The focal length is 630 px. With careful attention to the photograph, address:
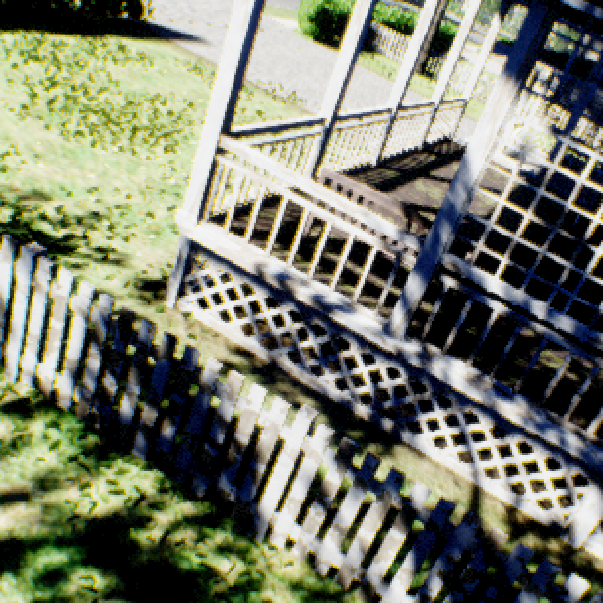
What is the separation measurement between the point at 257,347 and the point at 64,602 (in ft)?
10.7

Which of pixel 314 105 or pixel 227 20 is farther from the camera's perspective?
pixel 227 20

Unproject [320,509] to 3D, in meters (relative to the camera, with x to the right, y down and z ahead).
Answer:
(0.17, 1.53, 4.72)

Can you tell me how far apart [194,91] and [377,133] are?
576cm

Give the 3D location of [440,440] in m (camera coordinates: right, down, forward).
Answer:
(1.55, 1.52, 6.80)

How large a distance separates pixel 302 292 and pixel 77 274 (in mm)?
2666

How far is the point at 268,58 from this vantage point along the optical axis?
20.8 metres

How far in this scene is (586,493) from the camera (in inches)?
231

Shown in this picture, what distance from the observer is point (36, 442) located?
5414 mm

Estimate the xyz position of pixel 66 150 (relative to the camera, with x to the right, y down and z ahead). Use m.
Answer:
(-3.38, -2.25, 10.08)

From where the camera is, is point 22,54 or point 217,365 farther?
point 22,54

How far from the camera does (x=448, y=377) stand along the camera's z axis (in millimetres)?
5920

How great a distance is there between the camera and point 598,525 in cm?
588

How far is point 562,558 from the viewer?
580 cm

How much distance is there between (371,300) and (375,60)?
24662 millimetres

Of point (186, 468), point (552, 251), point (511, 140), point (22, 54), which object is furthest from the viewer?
point (511, 140)

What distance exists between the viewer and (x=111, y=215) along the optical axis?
8730mm

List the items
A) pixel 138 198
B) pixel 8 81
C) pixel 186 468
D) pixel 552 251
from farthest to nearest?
1. pixel 8 81
2. pixel 552 251
3. pixel 138 198
4. pixel 186 468

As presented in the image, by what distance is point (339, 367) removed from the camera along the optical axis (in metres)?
7.42

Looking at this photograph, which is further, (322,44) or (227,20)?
(322,44)

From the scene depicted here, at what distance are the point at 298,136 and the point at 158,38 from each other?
1170 cm

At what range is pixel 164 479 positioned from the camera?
5340mm

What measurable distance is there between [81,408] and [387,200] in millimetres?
3448
